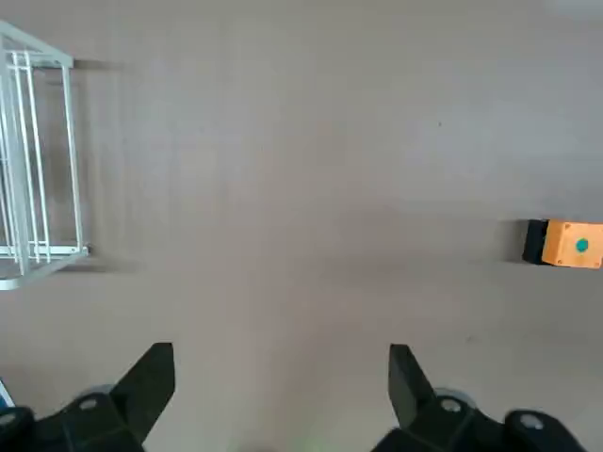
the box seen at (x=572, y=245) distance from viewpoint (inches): 22.7
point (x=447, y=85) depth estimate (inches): 23.7
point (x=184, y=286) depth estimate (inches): 24.9
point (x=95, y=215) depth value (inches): 23.8
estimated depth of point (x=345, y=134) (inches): 23.8
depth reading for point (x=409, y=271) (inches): 25.6
